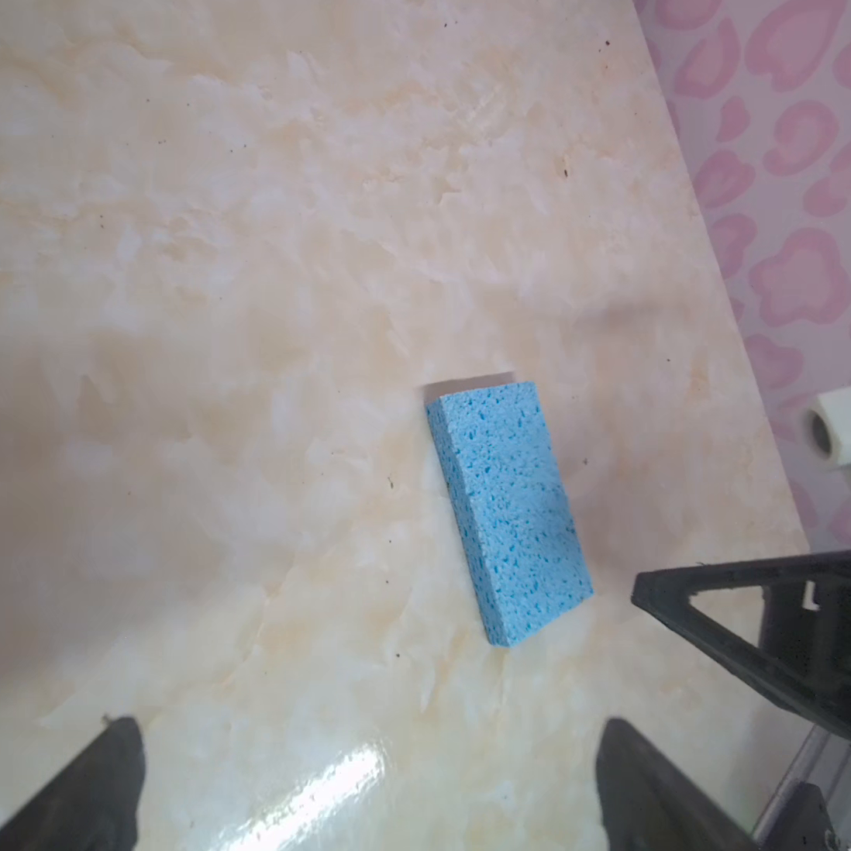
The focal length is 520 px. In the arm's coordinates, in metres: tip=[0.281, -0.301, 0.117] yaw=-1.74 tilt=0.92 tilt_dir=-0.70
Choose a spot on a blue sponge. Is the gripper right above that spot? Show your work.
Blue sponge: at (490, 433)
Spot straight below the gripper: (189, 688)
Offset right in the picture: about 0.142 m
Offset up in the picture: about 0.107 m
Picture right, in the arm's axes = (cos(yaw), sin(yaw)) = (cos(-1.74), sin(-1.74)) = (-0.168, -0.986)
Picture up, in the arm's axes = (-sin(yaw), cos(yaw)) = (0.986, -0.168)
Move = offset right * picture right + offset up * picture up = 0.142 * (-0.168, -0.986) + 0.107 * (0.986, -0.168) = (0.082, -0.158) m
New position = tip + move = (0.281, -0.301) + (0.082, -0.158) = (0.363, -0.459) m
Length of the move = sqrt(0.082^2 + (-0.158)^2) = 0.178 m
Lined up (within 0.02 m)? 0.178 >= 0.02, so no
